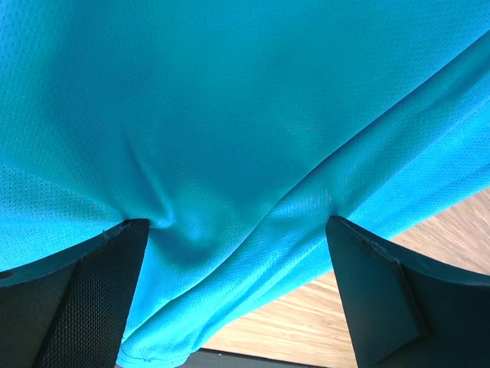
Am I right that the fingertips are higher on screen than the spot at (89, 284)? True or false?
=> true
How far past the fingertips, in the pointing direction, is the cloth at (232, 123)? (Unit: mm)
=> approx. 15 mm
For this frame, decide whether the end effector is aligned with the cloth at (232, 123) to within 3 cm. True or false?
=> false
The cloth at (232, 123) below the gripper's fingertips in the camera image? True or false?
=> false
